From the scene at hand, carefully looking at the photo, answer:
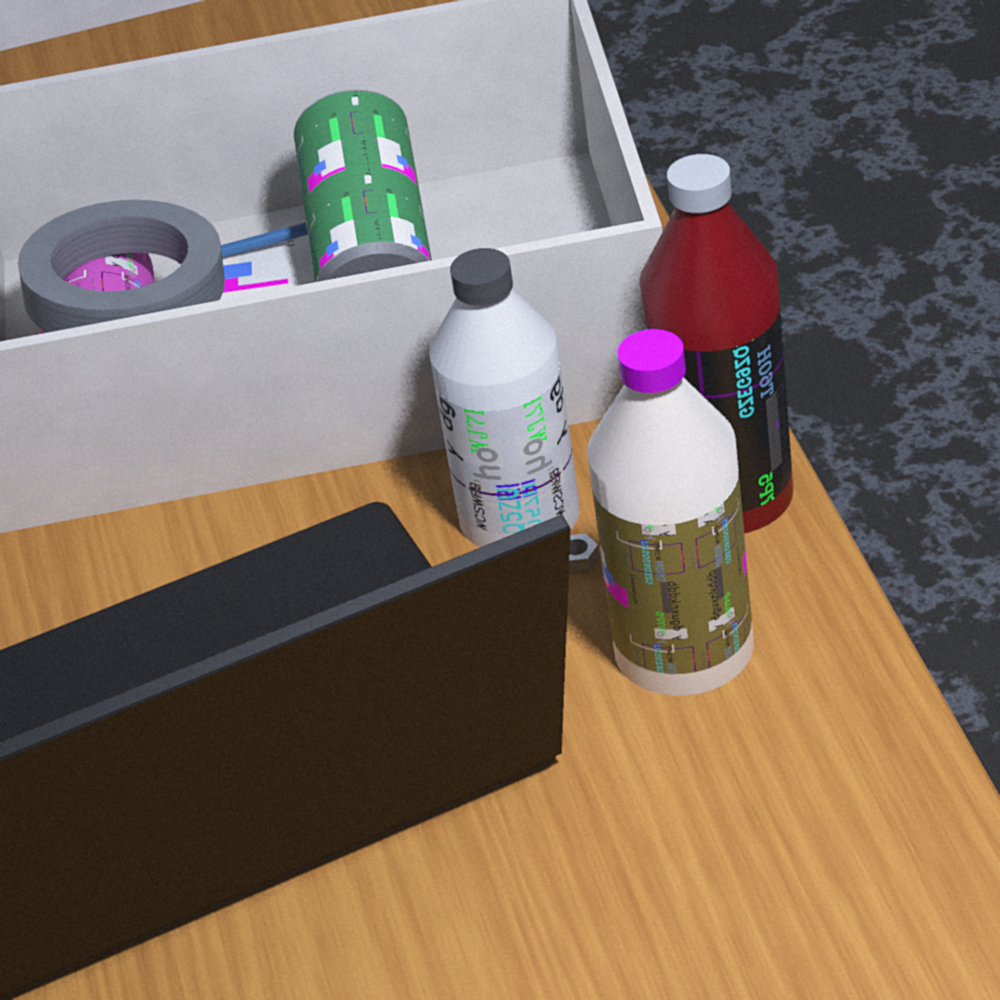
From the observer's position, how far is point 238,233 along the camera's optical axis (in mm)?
1720

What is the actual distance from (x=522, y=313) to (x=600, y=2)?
5.970 feet

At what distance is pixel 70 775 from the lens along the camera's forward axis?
1159 mm

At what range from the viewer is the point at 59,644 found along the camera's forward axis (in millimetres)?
1447

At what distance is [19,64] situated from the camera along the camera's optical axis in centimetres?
190.7

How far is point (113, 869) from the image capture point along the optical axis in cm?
123.8

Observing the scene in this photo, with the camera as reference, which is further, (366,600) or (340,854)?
(340,854)

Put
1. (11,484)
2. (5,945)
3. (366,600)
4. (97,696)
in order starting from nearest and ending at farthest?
(366,600) → (5,945) → (97,696) → (11,484)

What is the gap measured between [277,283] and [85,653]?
0.287m

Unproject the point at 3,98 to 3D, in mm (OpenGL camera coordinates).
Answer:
(-291, 235, -1656)

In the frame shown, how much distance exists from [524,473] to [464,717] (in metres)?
0.199

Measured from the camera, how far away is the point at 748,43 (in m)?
3.058

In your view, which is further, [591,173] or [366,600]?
[591,173]

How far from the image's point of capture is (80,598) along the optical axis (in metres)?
1.490

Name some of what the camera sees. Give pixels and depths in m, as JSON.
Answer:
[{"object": "can", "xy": [359, 185], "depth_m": 1.561}]

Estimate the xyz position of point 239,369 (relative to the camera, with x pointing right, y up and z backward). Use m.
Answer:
(-0.138, 0.069, -1.491)

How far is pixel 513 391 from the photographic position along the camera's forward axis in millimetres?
1404

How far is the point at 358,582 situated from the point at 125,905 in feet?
0.823
